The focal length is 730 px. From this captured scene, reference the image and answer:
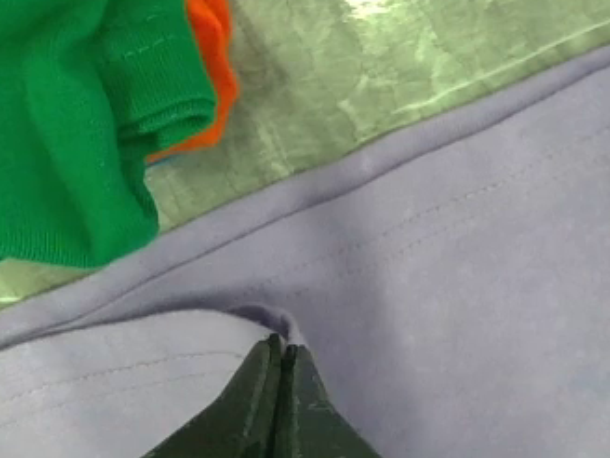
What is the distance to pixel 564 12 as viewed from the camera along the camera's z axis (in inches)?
6.41

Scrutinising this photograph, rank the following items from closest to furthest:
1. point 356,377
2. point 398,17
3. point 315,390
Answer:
point 315,390, point 398,17, point 356,377

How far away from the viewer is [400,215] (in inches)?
6.87

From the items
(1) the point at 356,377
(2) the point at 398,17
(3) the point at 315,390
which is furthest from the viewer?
(1) the point at 356,377

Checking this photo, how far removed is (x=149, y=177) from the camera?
0.17 metres

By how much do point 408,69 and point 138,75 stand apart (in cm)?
6.5

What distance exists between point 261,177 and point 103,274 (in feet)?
0.15

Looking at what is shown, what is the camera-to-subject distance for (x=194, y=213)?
0.17 meters

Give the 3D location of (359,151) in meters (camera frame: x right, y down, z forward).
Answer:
(0.013, -0.018, 0.170)

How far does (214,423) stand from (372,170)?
3.44 inches

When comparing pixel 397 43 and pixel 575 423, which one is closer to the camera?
pixel 397 43

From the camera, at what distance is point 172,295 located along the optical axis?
17.9 centimetres

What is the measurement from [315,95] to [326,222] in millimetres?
30

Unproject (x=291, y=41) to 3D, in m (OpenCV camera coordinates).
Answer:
(-0.003, -0.041, 0.163)

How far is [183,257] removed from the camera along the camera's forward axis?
17.7 cm

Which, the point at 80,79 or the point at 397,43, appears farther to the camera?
the point at 397,43

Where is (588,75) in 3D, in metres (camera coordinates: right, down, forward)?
(0.064, -0.035, 0.166)

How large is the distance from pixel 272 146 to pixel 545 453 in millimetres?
114

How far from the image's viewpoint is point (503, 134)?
6.64 inches

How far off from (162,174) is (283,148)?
0.03m

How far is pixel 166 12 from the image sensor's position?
0.14 metres

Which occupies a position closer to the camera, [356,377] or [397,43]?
[397,43]

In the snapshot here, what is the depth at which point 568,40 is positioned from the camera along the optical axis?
0.17 meters
